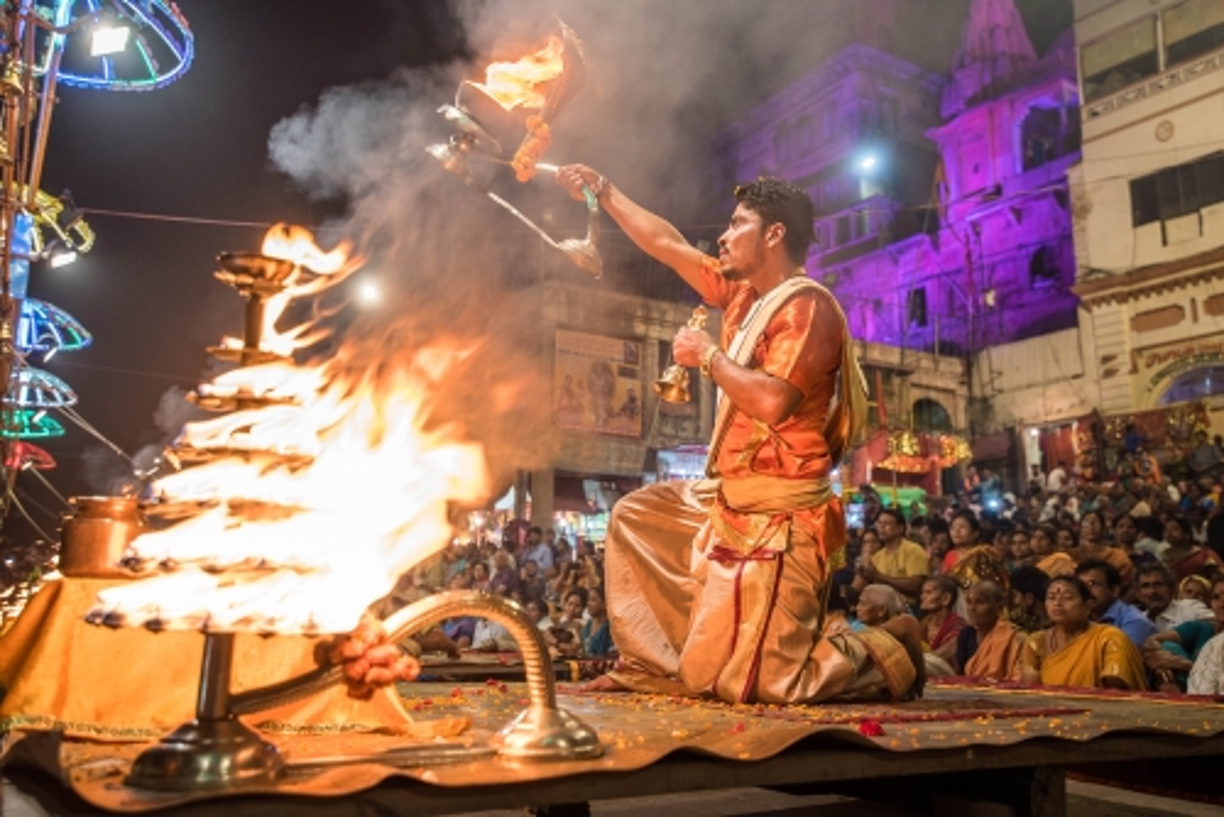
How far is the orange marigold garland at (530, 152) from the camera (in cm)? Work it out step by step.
Endpoints: (541, 117), (517, 180)
Actual size: about 32.9 cm
Size in pixels = sqrt((541 - 517)^2 + (180 - 117)^2) = 67 px
Focal length: about 920 px
Depth = focal length * actual size / size in pixels = 920 * 32.9 / 67 = 451.8 cm
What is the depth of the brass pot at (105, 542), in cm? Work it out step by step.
Endpoints: (61, 528), (142, 528)
Actual size: about 28.7 cm
Size in pixels = 142 - 61 = 81 px
Depth = focal length * actual size / size in pixels = 920 * 28.7 / 81 = 326.0 cm
